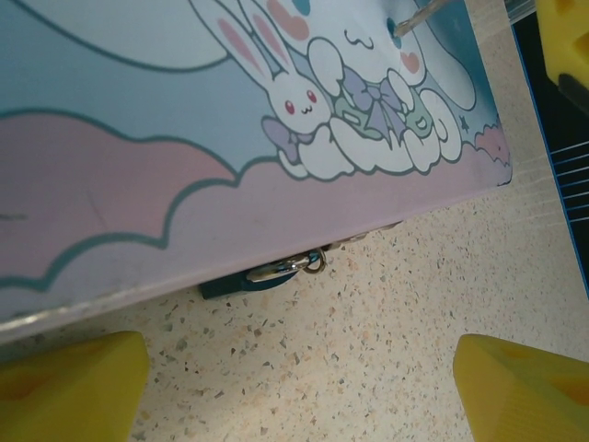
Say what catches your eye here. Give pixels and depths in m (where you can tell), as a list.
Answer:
- padlock (241, 281)
- silver shackle (281, 269)
- pastel cartoon tin (185, 138): 0.041 m

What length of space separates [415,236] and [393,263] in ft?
0.11

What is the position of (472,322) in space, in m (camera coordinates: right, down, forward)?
(0.122, 0.070, 0.243)

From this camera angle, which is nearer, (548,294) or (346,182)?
(346,182)

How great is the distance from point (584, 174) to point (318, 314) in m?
0.58

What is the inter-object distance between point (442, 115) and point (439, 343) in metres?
0.16

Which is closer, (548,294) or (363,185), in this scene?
(363,185)

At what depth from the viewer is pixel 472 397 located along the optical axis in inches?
3.33

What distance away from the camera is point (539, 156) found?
47.9 centimetres

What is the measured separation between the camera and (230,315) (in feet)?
0.41

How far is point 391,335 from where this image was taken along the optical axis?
0.18 m

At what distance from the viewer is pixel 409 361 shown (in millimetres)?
187

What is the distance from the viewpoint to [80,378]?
0.07 metres

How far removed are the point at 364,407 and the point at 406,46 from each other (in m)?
0.14

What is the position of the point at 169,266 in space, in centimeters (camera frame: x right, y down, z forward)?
(-1.3, 0.5, 3.7)

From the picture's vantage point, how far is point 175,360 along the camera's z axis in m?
0.11

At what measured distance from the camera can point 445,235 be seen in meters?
0.25

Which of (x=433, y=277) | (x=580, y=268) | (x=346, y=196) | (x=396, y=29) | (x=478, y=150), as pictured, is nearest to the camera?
(x=346, y=196)
